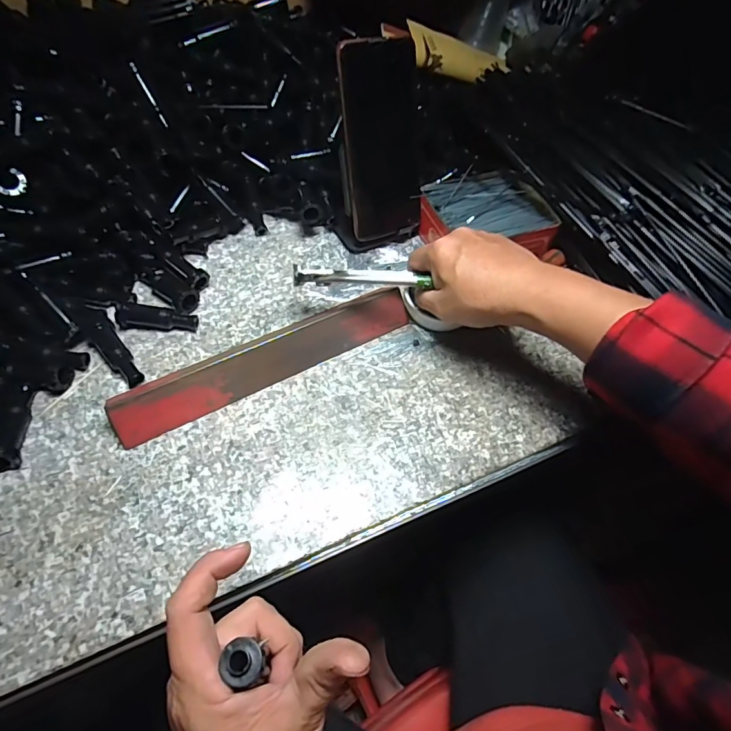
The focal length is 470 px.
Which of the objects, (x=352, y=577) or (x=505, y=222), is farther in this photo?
(x=352, y=577)

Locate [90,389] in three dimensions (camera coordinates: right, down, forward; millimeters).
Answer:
(-224, 20, 386)

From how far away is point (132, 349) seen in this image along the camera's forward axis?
1.346 ft

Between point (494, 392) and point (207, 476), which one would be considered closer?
point (207, 476)

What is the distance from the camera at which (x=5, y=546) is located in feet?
1.031

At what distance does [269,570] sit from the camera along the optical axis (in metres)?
0.319

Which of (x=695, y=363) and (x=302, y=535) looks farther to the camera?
(x=302, y=535)

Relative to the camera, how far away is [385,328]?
440mm

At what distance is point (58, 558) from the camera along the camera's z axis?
1.025ft

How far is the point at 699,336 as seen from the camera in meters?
0.278

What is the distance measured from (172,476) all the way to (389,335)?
217 mm

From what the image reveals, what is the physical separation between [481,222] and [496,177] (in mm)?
75

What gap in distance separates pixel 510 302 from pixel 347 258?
0.210m

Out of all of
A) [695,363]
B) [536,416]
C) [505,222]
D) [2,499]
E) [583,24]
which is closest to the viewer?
[695,363]

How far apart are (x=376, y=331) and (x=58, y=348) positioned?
0.268 m

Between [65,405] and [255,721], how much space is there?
28.3 centimetres

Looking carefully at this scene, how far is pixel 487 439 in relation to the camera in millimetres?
386

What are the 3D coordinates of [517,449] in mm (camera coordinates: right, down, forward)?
(123, 68, 383)

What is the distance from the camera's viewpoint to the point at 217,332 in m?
0.427

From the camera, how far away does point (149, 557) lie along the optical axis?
1.038 ft

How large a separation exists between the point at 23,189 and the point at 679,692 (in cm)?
65.6

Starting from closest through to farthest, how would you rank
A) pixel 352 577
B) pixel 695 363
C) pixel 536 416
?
pixel 695 363 < pixel 536 416 < pixel 352 577

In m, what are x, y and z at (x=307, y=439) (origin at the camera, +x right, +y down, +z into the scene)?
(-0.045, 0.059, 0.374)
